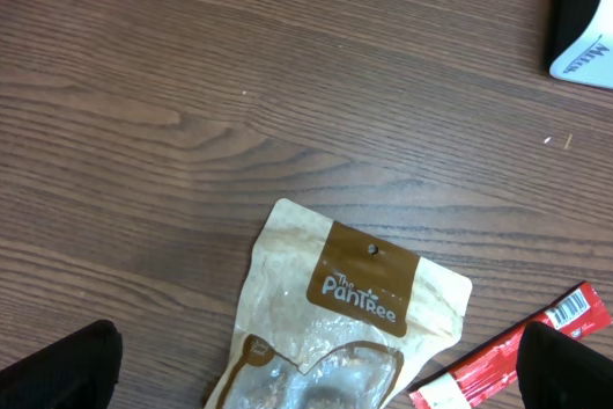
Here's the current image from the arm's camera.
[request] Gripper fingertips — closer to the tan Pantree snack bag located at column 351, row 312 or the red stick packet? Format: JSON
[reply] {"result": "tan Pantree snack bag"}
